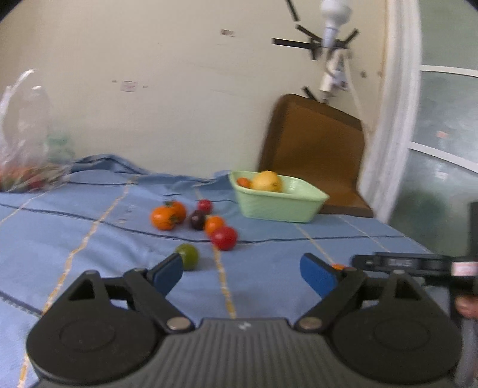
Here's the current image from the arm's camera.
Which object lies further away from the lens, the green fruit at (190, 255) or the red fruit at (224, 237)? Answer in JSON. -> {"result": "red fruit"}
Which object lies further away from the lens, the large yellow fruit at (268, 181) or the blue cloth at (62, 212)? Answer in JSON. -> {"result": "large yellow fruit"}
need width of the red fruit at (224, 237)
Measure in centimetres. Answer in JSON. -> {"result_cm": 2.8}
